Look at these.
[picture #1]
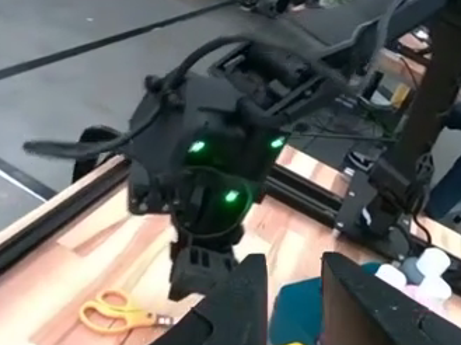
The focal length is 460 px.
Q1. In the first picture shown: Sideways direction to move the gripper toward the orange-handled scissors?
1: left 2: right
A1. 1: left

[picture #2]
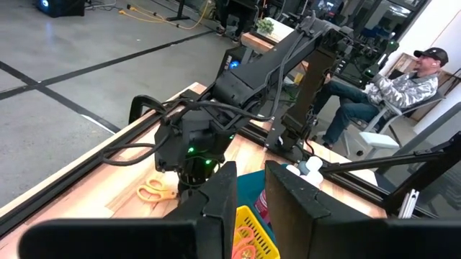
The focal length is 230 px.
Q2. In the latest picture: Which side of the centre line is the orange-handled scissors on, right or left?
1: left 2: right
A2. 1: left

